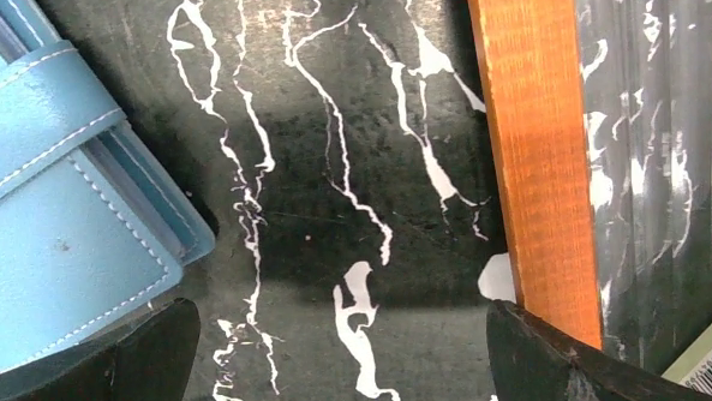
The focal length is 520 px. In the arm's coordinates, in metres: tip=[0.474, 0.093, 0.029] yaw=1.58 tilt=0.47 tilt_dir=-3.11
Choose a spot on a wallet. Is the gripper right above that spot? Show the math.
Wallet: pixel (30, 225)
Going straight down, the gripper lands at: (340, 289)
Error right in the image ~ -0.075 m
Error up in the image ~ 0.030 m
Image right, in the arm's axes = (cos(yaw), sin(yaw)) = (cos(1.58), sin(1.58)) = (-0.009, 1.000)
Image up, in the arm's axes = (-sin(yaw), cos(yaw)) = (-1.000, -0.009)
Move = error right * image right + error up * image up = -0.075 * (-0.009, 1.000) + 0.030 * (-1.000, -0.009) = (-0.029, -0.075) m
Goal = tip + move = (0.474, 0.093) + (-0.029, -0.075) = (0.445, 0.018) m
Length of the move = sqrt((-0.029)**2 + (-0.075)**2) = 0.080 m
Lined up (within 0.02 m)? 0.080 >= 0.02, so no
